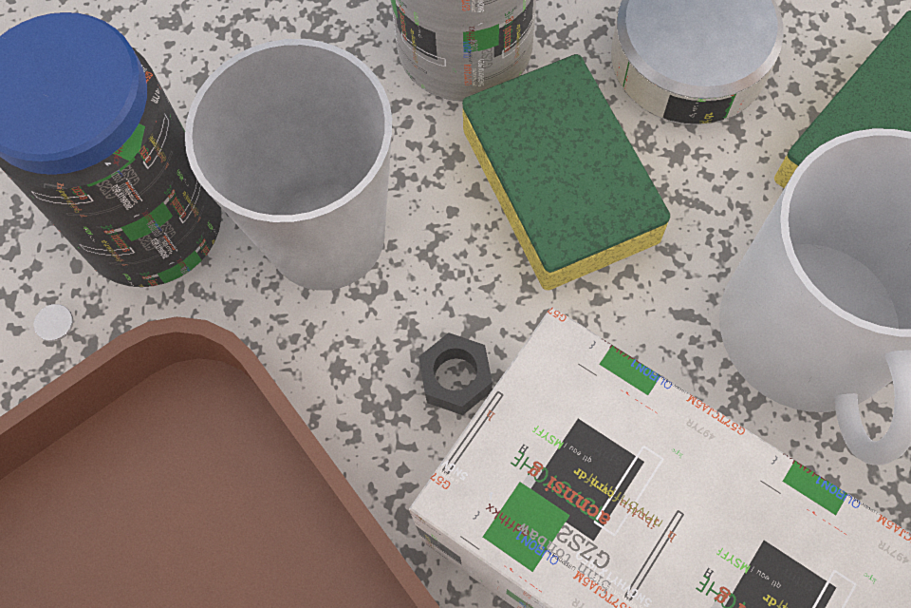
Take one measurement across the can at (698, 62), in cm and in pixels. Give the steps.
Real size ≈ 8.2 cm
Endpoints: (612, 62), (774, 62)
Size in the image = 774 − 612 = 162 px
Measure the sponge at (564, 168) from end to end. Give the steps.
Real size ≈ 10.6 cm
Endpoints: (518, 76), (612, 263)
Size in the image = √((612 − 518)² + (263 − 76)²) = 209 px
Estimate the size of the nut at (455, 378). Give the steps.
Real size ≈ 3.9 cm
Endpoints: (447, 334), (463, 414)
Size in the image = √((463 − 447)² + (414 − 334)²) = 82 px
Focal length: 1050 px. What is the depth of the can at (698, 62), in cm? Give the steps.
Distance from the camera = focal length × real size ÷ size in the image = 1050 × 8.2 ÷ 162 = 53.1 cm
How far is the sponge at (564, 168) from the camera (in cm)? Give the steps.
Distance from the camera = focal length × real size ÷ size in the image = 1050 × 10.6 ÷ 209 = 53.3 cm
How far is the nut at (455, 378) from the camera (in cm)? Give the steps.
Distance from the camera = focal length × real size ÷ size in the image = 1050 × 3.9 ÷ 82 = 49.9 cm
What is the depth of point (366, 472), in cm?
49.7
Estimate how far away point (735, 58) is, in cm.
52.9
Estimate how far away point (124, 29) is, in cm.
58.6
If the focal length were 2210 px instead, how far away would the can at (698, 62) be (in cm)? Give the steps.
Distance from the camera = focal length × real size ÷ size in the image = 2210 × 8.2 ÷ 162 = 111.9 cm
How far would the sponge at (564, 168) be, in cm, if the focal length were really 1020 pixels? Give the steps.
Distance from the camera = focal length × real size ÷ size in the image = 1020 × 10.6 ÷ 209 = 51.7 cm
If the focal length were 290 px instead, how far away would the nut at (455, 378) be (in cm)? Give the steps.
Distance from the camera = focal length × real size ÷ size in the image = 290 × 3.9 ÷ 82 = 13.8 cm
